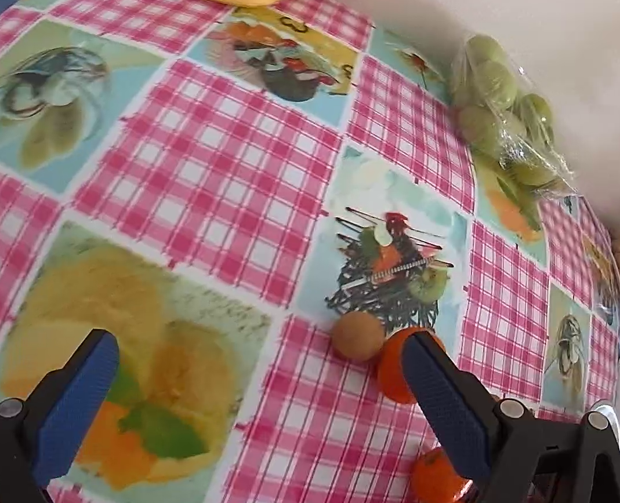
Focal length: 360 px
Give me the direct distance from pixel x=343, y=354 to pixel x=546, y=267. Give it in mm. 258 millimetres
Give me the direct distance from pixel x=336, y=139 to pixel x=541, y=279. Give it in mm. 240 millimetres
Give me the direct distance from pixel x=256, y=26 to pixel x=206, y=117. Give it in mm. 119 millimetres
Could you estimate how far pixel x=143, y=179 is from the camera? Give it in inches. 6.6 inches
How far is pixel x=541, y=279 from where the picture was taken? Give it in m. 0.293 metres
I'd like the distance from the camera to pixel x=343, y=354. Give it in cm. 17.5 centimetres
